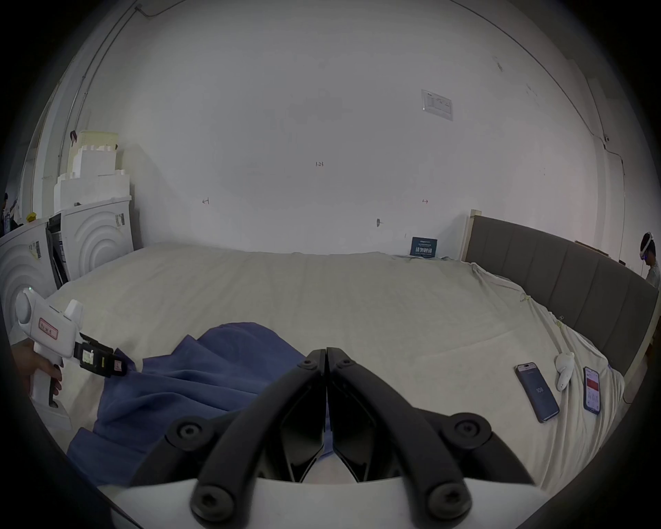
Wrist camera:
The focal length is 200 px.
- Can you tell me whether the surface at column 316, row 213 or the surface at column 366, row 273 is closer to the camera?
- the surface at column 366, row 273
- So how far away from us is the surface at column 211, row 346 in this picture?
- 0.302 m
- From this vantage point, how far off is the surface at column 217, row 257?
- 0.797 m
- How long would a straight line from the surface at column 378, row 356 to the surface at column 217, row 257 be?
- 0.786 m
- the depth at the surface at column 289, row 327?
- 0.412 m
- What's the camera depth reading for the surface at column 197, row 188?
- 0.910 m
